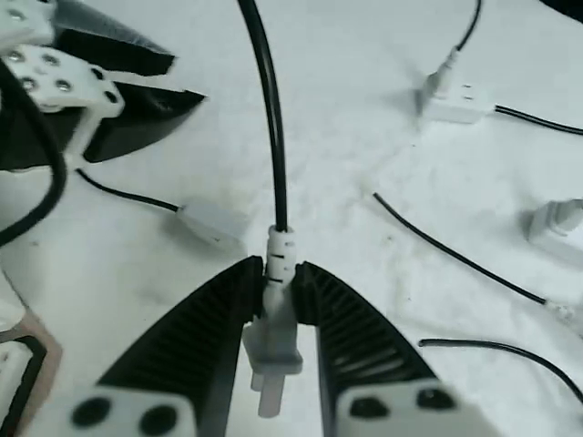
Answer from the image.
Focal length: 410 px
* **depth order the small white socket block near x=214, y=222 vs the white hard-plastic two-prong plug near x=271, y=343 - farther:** small white socket block
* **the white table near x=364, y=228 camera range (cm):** 28.4
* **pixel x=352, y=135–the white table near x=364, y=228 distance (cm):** 7.8
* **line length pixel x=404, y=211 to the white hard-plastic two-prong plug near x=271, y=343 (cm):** 18.9
